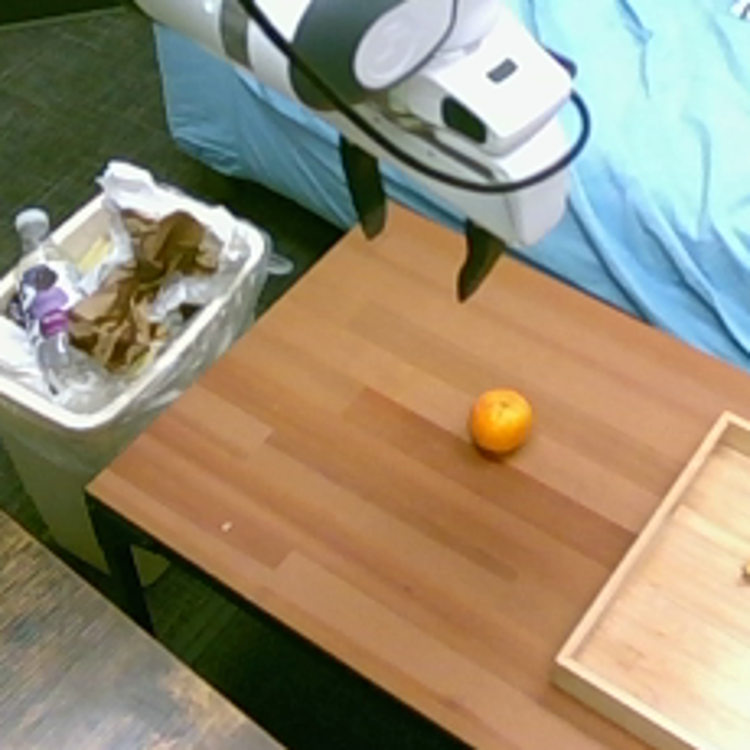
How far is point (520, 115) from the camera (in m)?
0.726
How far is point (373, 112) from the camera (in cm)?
82.3
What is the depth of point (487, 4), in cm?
72.1
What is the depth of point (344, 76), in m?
0.633
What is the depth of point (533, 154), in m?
0.747
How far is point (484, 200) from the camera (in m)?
0.795
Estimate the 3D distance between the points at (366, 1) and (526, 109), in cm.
14.7
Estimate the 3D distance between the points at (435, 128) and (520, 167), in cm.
7.2
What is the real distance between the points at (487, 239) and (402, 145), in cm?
8.2
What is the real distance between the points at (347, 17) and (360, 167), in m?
0.274
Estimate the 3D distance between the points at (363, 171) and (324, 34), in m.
0.272
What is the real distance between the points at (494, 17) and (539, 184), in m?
0.098
